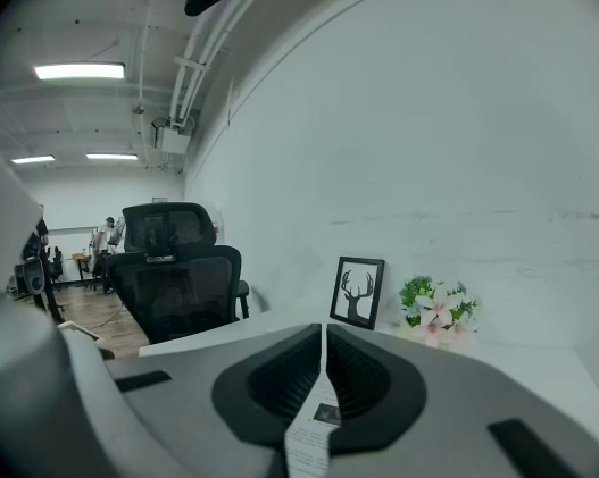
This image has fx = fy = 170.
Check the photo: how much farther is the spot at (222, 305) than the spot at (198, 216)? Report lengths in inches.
4.6 inches
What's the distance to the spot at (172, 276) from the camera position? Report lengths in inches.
21.3 inches
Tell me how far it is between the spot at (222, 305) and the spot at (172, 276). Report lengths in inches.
9.4 inches
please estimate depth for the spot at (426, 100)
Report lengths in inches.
12.5 inches
